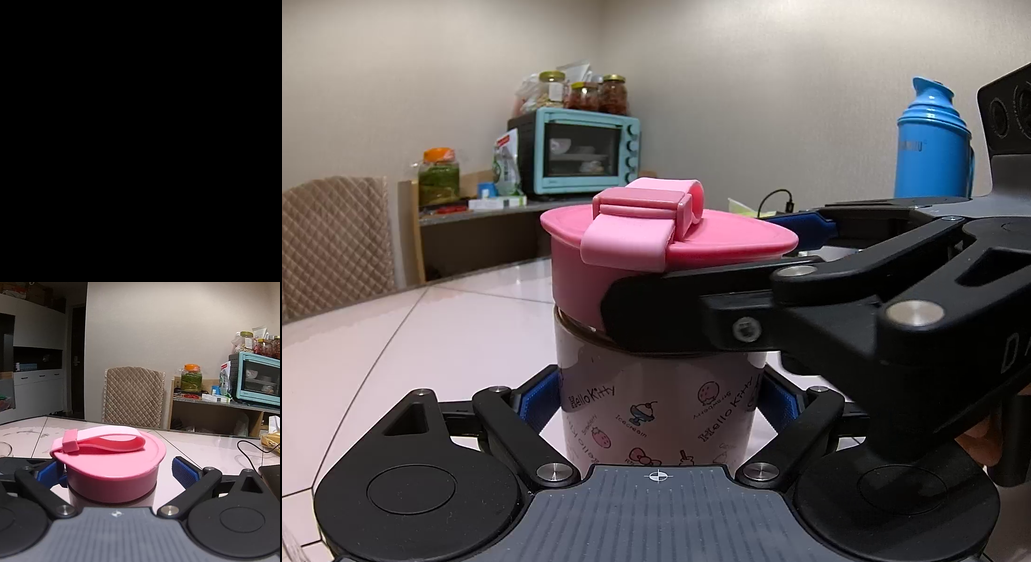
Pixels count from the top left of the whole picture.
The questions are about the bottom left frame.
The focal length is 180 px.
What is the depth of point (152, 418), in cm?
120.2
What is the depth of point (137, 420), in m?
1.23
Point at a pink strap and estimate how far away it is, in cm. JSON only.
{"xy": [102, 441], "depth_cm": 13.3}
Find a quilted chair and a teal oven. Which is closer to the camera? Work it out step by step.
Quilted chair: pixel (133, 396), depth: about 121.3 cm
Teal oven: pixel (260, 379), depth: about 82.2 cm
Depths: 82.2 < 121.3
Closer to the camera: teal oven
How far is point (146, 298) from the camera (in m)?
1.15
